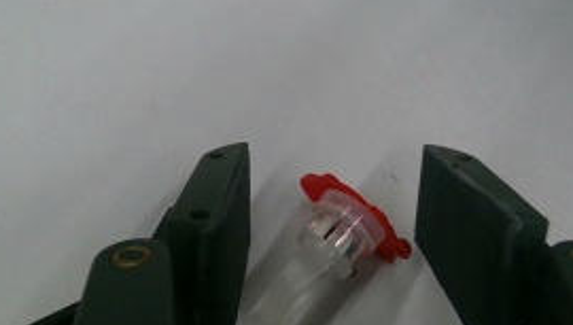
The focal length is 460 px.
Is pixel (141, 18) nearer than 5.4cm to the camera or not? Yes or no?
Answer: No.
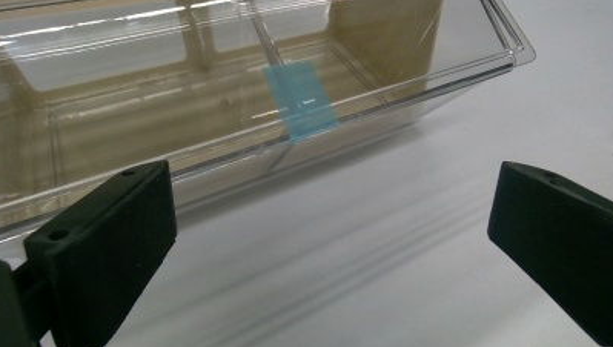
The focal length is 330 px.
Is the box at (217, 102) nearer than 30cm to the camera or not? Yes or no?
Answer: Yes.
